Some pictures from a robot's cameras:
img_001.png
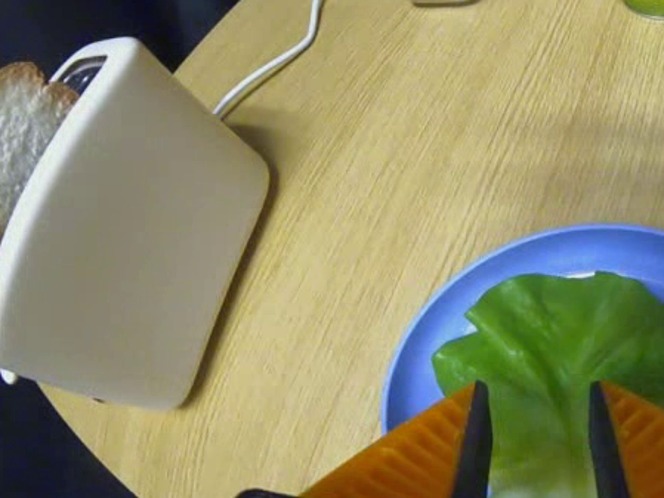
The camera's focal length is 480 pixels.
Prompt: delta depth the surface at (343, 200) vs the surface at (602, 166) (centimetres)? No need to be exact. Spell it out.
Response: Nine centimetres.

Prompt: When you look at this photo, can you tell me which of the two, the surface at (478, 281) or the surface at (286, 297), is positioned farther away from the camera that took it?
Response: The surface at (286, 297).

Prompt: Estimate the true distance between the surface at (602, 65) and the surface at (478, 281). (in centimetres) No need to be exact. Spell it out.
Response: Twenty-one centimetres.

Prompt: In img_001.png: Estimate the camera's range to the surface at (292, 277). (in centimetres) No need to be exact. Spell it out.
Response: Thirty-three centimetres.

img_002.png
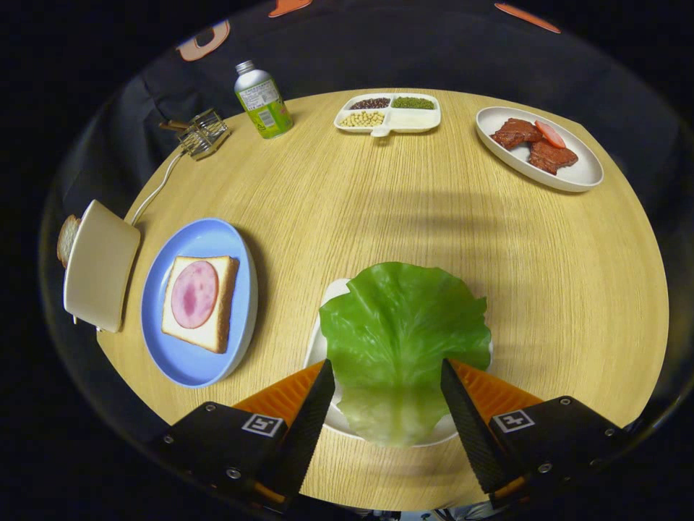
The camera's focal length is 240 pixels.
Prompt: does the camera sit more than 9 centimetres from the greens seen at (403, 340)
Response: Yes.

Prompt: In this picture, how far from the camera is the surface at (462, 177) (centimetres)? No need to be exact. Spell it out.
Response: Twenty-three centimetres.

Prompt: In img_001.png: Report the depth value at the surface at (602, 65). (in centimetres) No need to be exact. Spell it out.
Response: Twenty-eight centimetres.

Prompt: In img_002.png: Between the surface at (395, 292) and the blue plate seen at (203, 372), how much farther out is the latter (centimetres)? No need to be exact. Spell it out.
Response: Four centimetres.

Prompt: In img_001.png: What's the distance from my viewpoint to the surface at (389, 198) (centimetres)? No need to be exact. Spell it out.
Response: Thirty-two centimetres.

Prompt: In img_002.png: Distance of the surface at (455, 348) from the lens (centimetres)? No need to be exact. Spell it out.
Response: Thirteen centimetres.

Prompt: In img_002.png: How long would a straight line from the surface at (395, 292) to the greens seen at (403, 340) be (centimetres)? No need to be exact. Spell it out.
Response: Three centimetres.

